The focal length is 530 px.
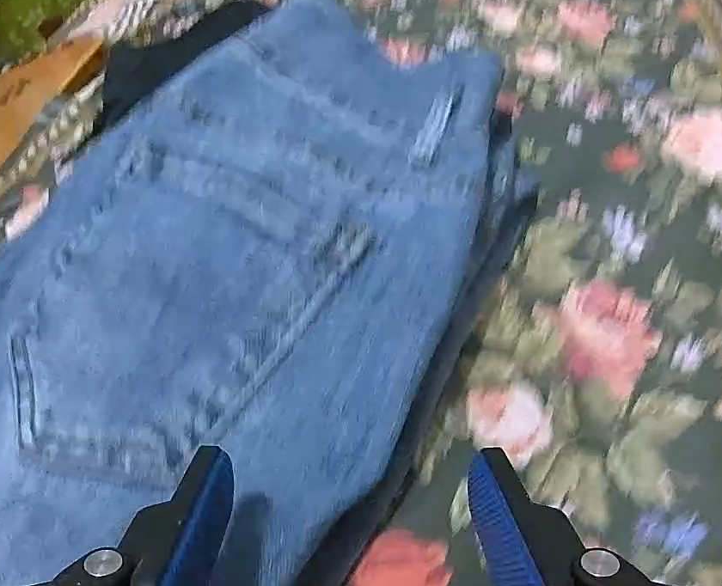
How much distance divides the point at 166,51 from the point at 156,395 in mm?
525

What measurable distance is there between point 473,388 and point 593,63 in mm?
270

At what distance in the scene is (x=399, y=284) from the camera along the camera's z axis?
18.3cm

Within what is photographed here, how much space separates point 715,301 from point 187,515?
231 mm

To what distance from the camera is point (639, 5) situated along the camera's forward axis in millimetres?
344

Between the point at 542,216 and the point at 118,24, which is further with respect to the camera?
the point at 118,24

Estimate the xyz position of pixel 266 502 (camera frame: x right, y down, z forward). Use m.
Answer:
(-0.026, 0.057, 0.136)

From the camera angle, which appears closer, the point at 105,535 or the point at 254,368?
the point at 105,535

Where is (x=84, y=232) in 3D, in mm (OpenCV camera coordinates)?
(-117, -27, 202)

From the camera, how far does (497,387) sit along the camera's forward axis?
0.647ft

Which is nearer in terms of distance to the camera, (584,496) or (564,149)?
(584,496)

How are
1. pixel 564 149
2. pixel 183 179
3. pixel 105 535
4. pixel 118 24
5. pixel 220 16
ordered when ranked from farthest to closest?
pixel 118 24, pixel 220 16, pixel 564 149, pixel 183 179, pixel 105 535

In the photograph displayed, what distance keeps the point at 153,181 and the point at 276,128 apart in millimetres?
64

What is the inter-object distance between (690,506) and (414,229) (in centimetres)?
14.7

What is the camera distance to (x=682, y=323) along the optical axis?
0.671 feet

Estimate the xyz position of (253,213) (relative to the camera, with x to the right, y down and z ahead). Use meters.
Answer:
(-0.042, -0.031, 0.203)

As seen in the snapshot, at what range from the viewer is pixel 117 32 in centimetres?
86.1

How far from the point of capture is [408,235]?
0.655 feet

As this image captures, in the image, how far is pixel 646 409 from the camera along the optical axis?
0.185 metres

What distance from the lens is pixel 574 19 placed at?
1.173 feet

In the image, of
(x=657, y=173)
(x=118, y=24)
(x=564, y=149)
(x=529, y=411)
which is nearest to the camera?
(x=529, y=411)

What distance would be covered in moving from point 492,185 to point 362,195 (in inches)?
2.29

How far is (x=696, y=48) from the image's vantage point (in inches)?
11.70
